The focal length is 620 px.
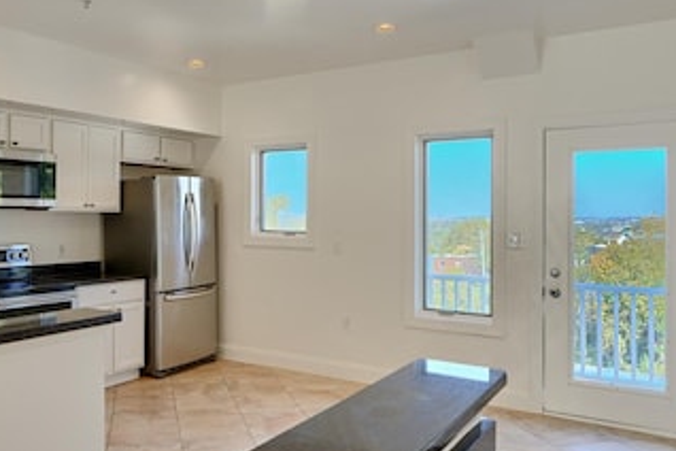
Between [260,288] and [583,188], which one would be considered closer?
[583,188]

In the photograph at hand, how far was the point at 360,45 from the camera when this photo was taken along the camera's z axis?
14.8 feet

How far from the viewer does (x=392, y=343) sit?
4.98m

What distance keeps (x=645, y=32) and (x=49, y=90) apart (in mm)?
3829

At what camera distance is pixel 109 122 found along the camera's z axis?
4744mm

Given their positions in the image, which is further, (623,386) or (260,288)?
(260,288)

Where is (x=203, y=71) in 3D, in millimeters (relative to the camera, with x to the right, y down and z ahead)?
(-1148, -1286, 5068)

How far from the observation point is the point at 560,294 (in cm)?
443

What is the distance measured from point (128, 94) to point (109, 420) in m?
2.40

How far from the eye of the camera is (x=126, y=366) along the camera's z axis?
15.5 ft

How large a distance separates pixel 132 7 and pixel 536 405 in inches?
145

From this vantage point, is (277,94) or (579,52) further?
(277,94)

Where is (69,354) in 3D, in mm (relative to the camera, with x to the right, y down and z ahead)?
(-830, 395, 1807)

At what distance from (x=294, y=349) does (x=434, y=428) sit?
4153 mm

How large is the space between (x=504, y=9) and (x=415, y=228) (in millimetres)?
1727

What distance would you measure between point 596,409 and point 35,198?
4.01 m

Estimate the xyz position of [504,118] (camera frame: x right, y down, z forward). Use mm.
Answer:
(1121, -752, 4578)

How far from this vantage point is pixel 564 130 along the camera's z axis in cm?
439

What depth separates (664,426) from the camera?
13.8ft

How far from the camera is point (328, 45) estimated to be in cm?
446

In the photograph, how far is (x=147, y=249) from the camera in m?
4.90
